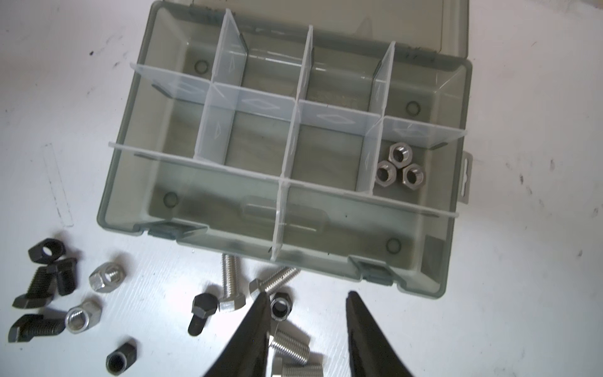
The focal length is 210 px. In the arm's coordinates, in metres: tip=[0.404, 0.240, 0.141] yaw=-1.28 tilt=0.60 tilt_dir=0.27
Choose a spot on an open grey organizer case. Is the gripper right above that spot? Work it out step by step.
Open grey organizer case: at (121, 182)
Going straight down, the gripper lands at: (303, 266)
Error right in the picture: about -0.166 m
Error up in the picture: about 0.066 m
Picture right, in the arm's axes = (cos(yaw), sin(yaw)) = (cos(-1.28), sin(-1.28)) = (0.287, -0.958)
Picture up, in the arm's axes = (-sin(yaw), cos(yaw)) = (0.958, 0.287)
Move = error right * picture right + error up * picture up = -0.166 * (0.287, -0.958) + 0.066 * (0.958, 0.287) = (0.016, 0.178) m
Goal = tip + move = (0.404, 0.240) + (0.016, 0.178) = (0.420, 0.418) m
Length of the move = sqrt(0.016^2 + 0.178^2) = 0.179 m
Lined up (within 0.02 m)? 0.179 >= 0.02, so no
